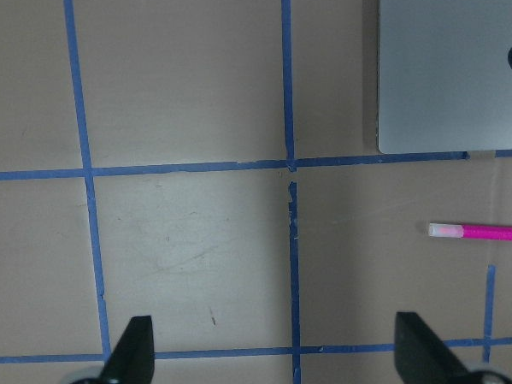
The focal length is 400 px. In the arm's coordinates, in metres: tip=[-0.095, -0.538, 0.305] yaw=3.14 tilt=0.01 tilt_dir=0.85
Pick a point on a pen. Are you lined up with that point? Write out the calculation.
Pen: at (437, 230)
Where the gripper would land: (254, 197)
Gap right in the picture ~ 0.214 m
Gap up in the picture ~ -0.044 m
Picture right, in the arm's axes = (cos(yaw), sin(yaw)) = (cos(3.14), sin(3.14)) = (-1.000, 0.002)
Picture up, in the arm's axes = (-sin(yaw), cos(yaw)) = (-0.002, -1.000)
Move = gap right * picture right + gap up * picture up = 0.214 * (-1.000, 0.002) + (-0.044) * (-0.002, -1.000) = (-0.214, 0.044) m
Goal = tip + move = (-0.095, -0.538) + (-0.214, 0.044) = (-0.309, -0.494) m
Length of the move = sqrt((-0.214)**2 + 0.044**2) = 0.218 m
Lined up (within 0.02 m)? 0.218 >= 0.02, so no
